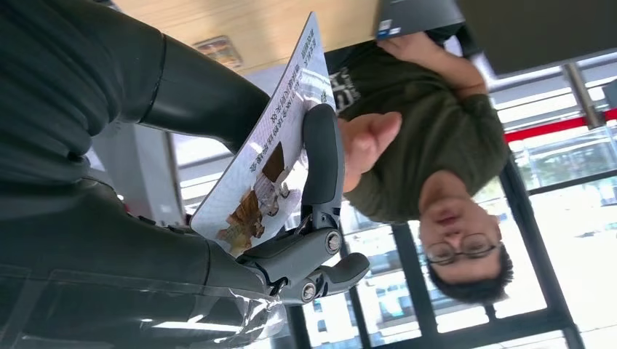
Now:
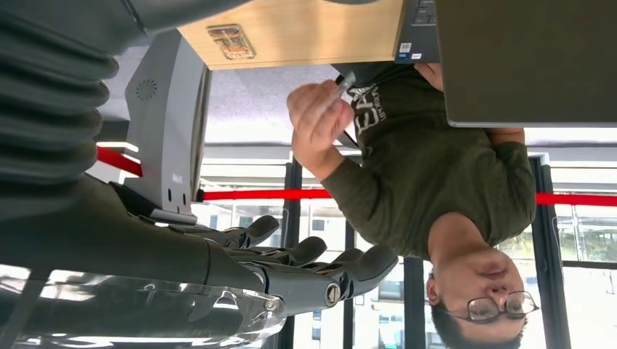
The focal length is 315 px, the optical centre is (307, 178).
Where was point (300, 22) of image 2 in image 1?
[286, 21]
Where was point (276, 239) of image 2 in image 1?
hidden
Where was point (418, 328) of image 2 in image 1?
[421, 288]
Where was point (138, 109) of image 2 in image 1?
[106, 149]
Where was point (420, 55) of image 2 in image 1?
[398, 29]
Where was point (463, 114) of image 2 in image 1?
[504, 66]
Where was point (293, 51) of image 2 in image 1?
[279, 51]
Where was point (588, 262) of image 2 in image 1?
[545, 187]
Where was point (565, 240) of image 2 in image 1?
[523, 172]
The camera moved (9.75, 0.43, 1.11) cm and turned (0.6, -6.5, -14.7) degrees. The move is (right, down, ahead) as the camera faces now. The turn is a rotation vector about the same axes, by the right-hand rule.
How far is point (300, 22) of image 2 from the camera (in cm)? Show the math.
Same point in image 1: (286, 21)
Lens distortion: small
Corrected for the turn = (286, 21) rotated by (-0.6, 6.5, 14.7) degrees = (362, 29)
Disparity in x = 362 - 300 = 62 px
Pixels from centre = 362 - 307 = 55 px
Depth = (focal length · move right - pixels from centre · move ahead) / disparity = (315 · 9.75 - 55 · 1.11) / 62 = (3071.25 - 61.05) / 62 = 3010.2 / 62 = 48.6 cm
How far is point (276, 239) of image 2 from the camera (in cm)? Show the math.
Same point in image 1: hidden, so can't triangulate
Estimated depth ≈ 342.8 cm
